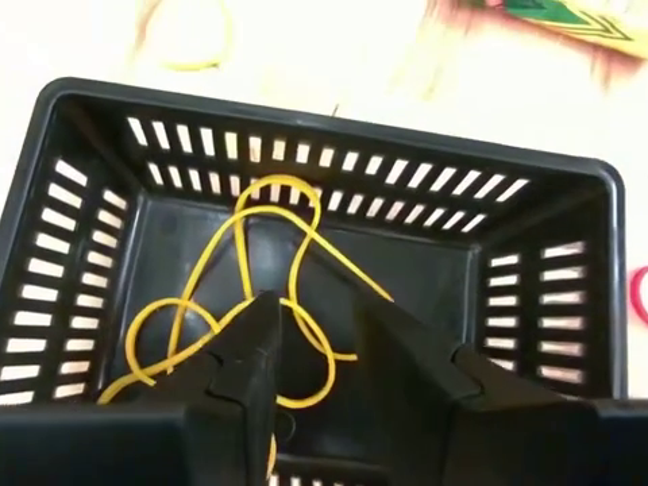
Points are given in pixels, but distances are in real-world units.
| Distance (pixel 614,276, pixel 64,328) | 0.151 m |
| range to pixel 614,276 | 0.117 m |
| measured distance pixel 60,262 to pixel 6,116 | 0.084 m |
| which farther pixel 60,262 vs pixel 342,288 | pixel 342,288 |
